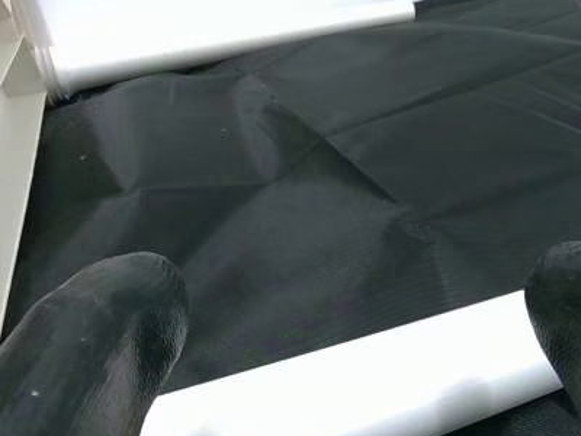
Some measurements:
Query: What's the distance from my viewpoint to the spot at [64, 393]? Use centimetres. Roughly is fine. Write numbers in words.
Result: six centimetres
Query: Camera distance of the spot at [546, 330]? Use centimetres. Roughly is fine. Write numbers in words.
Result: ten centimetres
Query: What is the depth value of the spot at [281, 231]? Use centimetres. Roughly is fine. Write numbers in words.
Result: twenty-nine centimetres
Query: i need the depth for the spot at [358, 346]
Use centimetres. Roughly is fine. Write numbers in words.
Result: seventeen centimetres
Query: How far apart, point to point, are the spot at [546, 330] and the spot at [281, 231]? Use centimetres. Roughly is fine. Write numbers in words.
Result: twenty centimetres
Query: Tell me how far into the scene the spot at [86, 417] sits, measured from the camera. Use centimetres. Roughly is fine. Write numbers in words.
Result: six centimetres
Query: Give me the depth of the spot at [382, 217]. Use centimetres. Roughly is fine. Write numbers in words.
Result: twenty-nine centimetres
